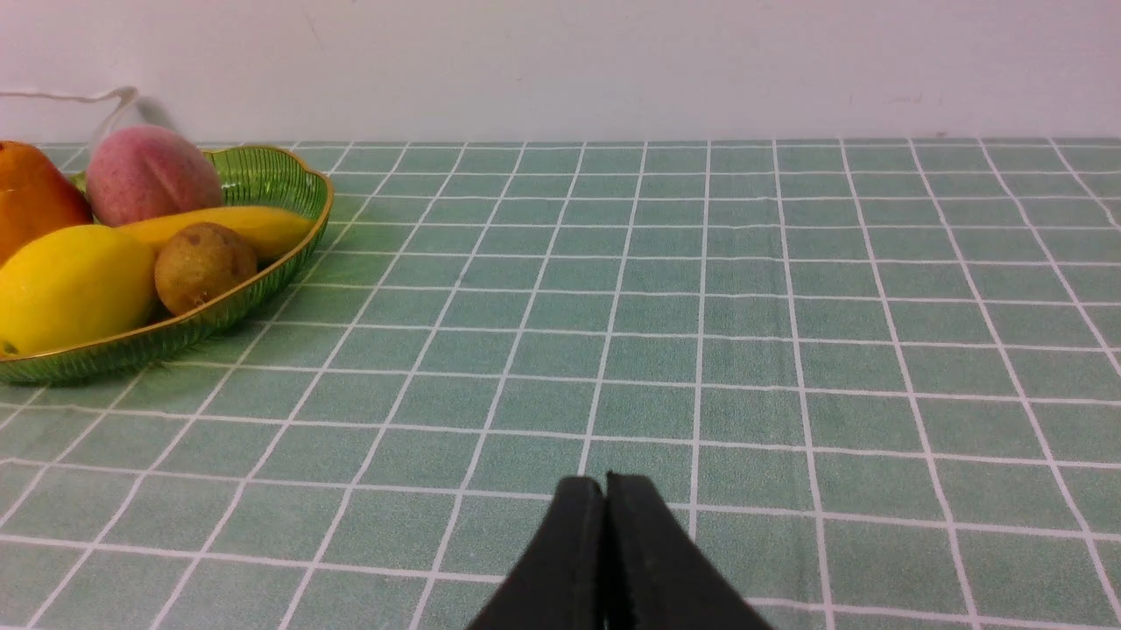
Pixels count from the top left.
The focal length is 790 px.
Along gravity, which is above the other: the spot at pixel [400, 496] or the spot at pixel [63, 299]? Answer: The spot at pixel [63, 299]
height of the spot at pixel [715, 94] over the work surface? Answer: 37 millimeters
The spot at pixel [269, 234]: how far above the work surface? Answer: 30 millimeters
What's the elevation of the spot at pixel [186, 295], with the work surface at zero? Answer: 35 millimeters
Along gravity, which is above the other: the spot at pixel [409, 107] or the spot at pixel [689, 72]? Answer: The spot at pixel [689, 72]
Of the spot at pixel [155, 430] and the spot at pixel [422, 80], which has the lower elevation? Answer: The spot at pixel [155, 430]
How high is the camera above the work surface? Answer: 252 millimeters
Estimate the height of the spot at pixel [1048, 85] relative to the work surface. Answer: 40 millimeters
